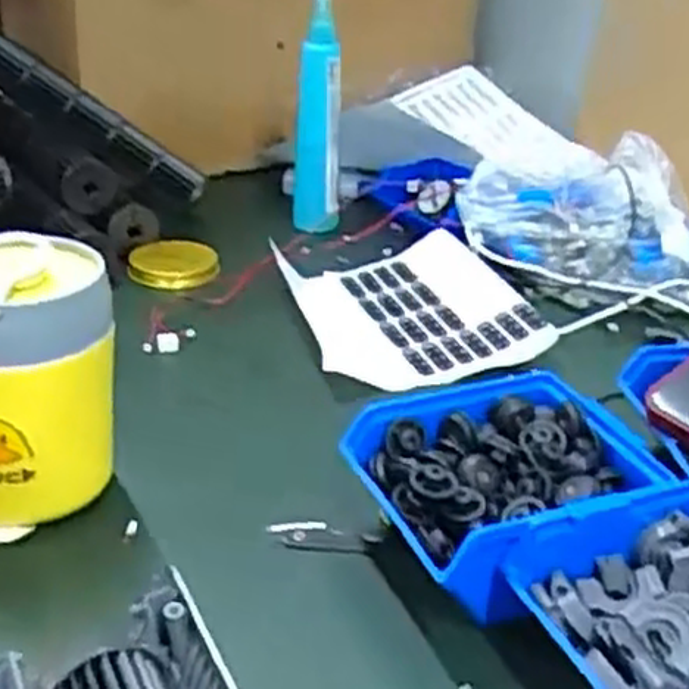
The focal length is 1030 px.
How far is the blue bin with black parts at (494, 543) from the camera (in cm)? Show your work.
Edge pixels: (352, 420), (522, 614)
Physical size ≈ 13.2 cm
Size in pixels = √((522 − 352)² + (614 − 420)²) = 258 px
Depth = focal length × physical size ÷ size in pixels = 1030 × 13.2 ÷ 258 = 52.7 cm
